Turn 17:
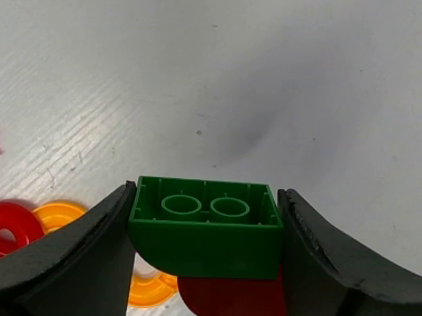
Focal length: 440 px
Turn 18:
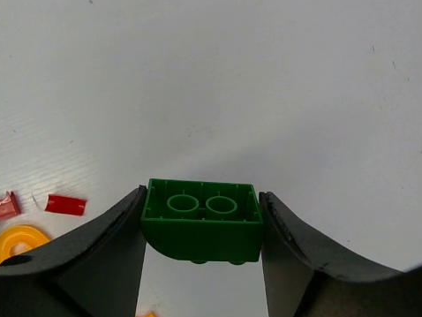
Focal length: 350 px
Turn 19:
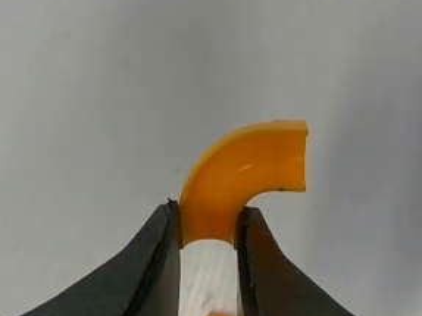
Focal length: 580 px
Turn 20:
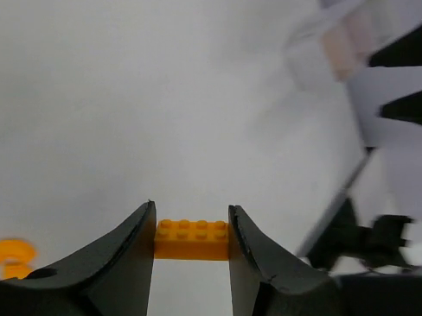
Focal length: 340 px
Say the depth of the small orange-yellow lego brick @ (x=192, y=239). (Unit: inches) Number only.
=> 5.6
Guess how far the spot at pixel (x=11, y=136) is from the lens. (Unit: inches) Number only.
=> 12.0
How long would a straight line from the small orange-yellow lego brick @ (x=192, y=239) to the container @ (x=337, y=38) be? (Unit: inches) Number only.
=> 21.3
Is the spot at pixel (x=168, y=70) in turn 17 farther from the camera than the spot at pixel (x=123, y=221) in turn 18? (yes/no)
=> yes
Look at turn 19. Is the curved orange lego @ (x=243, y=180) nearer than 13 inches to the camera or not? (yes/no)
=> yes
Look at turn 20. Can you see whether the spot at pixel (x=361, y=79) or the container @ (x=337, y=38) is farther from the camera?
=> spot at pixel (x=361, y=79)
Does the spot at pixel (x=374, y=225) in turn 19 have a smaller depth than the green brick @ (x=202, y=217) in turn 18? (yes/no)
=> no
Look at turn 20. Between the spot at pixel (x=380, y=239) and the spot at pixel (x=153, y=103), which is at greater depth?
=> spot at pixel (x=380, y=239)
